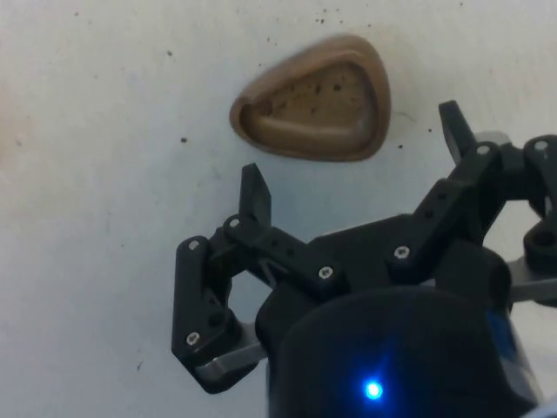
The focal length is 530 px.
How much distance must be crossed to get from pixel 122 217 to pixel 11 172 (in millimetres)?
80

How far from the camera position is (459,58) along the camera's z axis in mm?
308

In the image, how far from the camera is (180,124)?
0.343m

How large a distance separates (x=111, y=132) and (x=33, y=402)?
355 millimetres

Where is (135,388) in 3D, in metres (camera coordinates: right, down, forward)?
(-0.145, 0.170, 0.533)

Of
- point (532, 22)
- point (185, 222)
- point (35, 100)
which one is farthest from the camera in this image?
point (185, 222)

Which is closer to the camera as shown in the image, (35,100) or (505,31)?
(505,31)

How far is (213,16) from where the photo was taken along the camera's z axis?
299 millimetres

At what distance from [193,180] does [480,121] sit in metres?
0.192

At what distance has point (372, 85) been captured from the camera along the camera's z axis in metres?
0.303

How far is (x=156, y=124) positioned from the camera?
0.343 m

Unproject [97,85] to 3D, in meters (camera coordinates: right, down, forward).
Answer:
(-0.113, -0.082, 0.329)

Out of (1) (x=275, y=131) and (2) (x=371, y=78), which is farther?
(1) (x=275, y=131)

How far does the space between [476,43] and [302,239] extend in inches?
7.01

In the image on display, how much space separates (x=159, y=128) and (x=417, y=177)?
175 mm

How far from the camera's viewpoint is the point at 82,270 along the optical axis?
1.414 feet

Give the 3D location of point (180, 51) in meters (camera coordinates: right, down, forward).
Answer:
(-0.058, -0.098, 0.312)

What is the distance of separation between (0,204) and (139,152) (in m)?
0.120

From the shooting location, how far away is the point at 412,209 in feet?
1.236

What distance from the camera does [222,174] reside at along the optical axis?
1.199 ft

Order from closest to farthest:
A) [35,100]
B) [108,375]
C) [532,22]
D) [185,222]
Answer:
[532,22], [35,100], [185,222], [108,375]

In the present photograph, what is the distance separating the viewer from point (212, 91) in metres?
0.327

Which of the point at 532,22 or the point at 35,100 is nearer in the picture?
the point at 532,22
